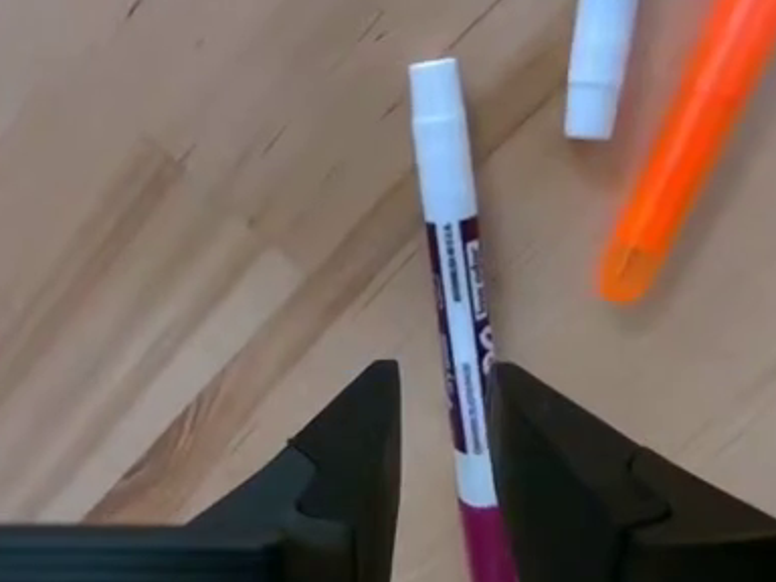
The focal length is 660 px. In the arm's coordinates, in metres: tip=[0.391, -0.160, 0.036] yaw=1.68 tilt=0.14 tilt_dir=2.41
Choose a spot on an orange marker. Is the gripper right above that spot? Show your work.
Orange marker: at (724, 95)
Where the gripper would land: (432, 347)
Gap right in the picture ≈ 0.050 m
Gap up in the picture ≈ 0.049 m
Picture right, in the arm's axes = (cos(yaw), sin(yaw)) = (cos(1.68), sin(1.68)) = (-0.109, 0.994)
Picture up, in the arm's axes = (-sin(yaw), cos(yaw)) = (-0.994, -0.109)
Move = gap right × picture right + gap up × picture up = 0.050 × (-0.109, 0.994) + 0.049 × (-0.994, -0.109) = (-0.054, 0.044) m
Target = tip + move = (0.391, -0.160) + (-0.054, 0.044) = (0.337, -0.116) m
Length of the move = √((-0.054)² + 0.044²) = 0.070 m
Lined up (within 0.02 m)? 0.070 ≥ 0.02, so no
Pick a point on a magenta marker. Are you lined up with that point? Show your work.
Magenta marker: at (453, 296)
Where the gripper would land: (432, 347)
Gap right in the picture ≈ 0.004 m
Gap up in the picture ≈ 0.012 m
Picture right, in the arm's axes = (cos(yaw), sin(yaw)) = (cos(1.68), sin(1.68)) = (-0.109, 0.994)
Picture up, in the arm's axes = (-sin(yaw), cos(yaw)) = (-0.994, -0.109)
Move = gap right × picture right + gap up × picture up = 0.004 × (-0.109, 0.994) + 0.012 × (-0.994, -0.109) = (-0.012, 0.003) m
Target = tip + move = (0.391, -0.160) + (-0.012, 0.003) = (0.379, -0.157) m
Length of the move = √((-0.012)² + 0.003²) = 0.012 m
Lined up (within 0.02 m)? 0.012 < 0.02, so yes
